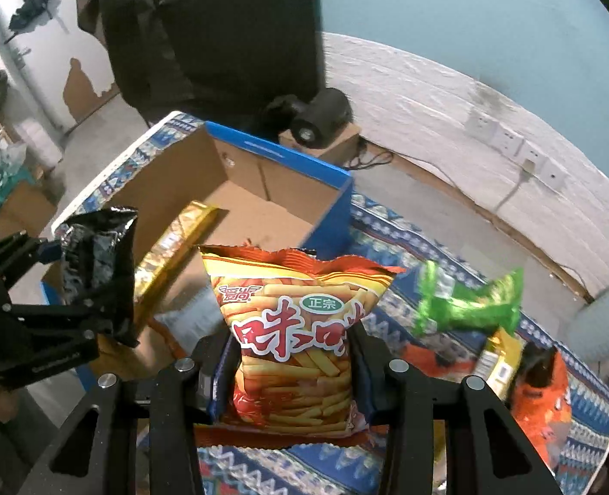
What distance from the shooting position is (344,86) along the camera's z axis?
78.4 cm

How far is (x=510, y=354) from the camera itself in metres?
0.18

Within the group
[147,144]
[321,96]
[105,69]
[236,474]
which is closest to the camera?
[236,474]

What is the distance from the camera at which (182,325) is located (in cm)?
22.3

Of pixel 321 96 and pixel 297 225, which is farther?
pixel 321 96

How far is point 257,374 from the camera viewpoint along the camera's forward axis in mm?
75

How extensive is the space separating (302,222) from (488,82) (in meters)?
0.62

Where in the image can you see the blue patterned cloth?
(303, 479)

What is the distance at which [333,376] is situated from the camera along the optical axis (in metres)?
0.08

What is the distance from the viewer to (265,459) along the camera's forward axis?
201 millimetres

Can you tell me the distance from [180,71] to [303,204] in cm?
45.5

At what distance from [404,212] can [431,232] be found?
10.8 cm

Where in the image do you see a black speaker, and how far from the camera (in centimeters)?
[320,118], 74.0 centimeters

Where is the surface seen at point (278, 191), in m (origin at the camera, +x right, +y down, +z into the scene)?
(-0.033, -0.072, 0.336)

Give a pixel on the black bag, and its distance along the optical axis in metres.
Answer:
[96,250], 0.150 metres

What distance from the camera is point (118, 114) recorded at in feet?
4.68

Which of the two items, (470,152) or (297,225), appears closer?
(297,225)

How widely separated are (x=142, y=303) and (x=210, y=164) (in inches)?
8.56

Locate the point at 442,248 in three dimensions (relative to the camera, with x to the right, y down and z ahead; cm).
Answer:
(16.8, 0.1, 29.4)

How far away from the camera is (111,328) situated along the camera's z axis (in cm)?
15.4

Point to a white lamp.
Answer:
(605, 319)

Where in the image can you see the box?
[286,181]
